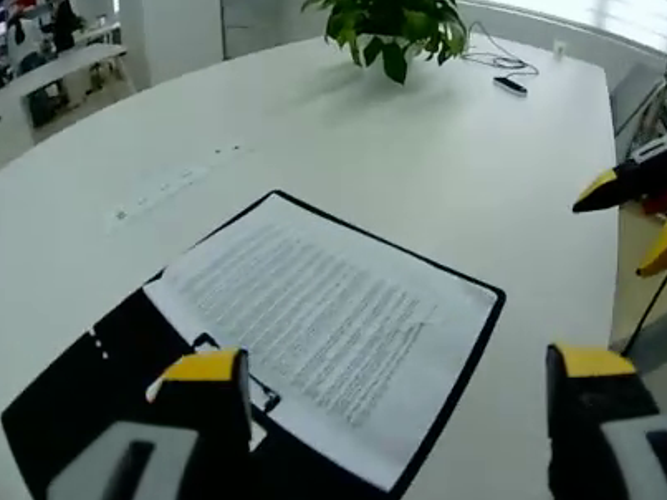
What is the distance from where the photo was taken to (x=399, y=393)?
25.5cm

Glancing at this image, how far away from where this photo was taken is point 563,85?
860 mm

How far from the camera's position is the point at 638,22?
114.3 centimetres

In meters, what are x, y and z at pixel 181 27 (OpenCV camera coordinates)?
(-1.319, -1.671, 2.191)

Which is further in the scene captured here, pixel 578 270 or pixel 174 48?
pixel 174 48

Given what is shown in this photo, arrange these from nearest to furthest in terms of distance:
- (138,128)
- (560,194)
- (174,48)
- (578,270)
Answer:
(578,270) → (560,194) → (138,128) → (174,48)

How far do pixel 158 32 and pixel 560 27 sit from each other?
2.886 metres

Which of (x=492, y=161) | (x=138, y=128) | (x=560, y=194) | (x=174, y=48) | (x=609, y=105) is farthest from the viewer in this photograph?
(x=174, y=48)

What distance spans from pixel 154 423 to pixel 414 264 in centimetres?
30.9

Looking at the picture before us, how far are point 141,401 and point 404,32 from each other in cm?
74.6

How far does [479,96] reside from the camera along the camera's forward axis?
733 millimetres

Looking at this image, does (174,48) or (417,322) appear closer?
(417,322)

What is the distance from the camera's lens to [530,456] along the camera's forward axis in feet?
0.682

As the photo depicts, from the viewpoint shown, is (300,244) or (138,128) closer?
(300,244)

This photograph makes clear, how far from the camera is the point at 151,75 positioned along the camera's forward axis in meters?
2.235

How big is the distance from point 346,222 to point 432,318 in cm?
17.0

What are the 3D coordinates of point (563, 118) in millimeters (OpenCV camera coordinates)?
(542, -301, 653)

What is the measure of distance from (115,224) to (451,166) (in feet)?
1.688

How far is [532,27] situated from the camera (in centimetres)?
160.8

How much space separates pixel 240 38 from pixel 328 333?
3.592 metres

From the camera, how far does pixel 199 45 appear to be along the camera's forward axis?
2.430m

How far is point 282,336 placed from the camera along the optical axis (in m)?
0.301

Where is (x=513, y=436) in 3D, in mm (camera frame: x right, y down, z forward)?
(132, 156, 224)
